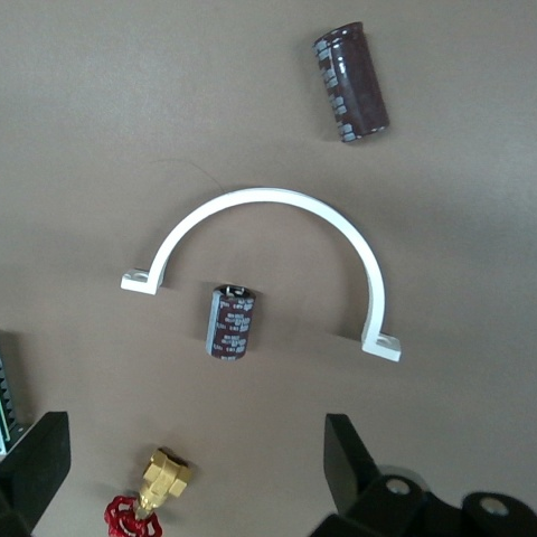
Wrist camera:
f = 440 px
Q: If the frame were rotated by one half-turn, where would the red wheel sit relative to the dark electrolytic capacitor, left or right?
A: right
Q: If paper is unrolled rightward across the image from beyond both, which of the dark electrolytic capacitor or the red wheel vanishes under it first?
A: the red wheel
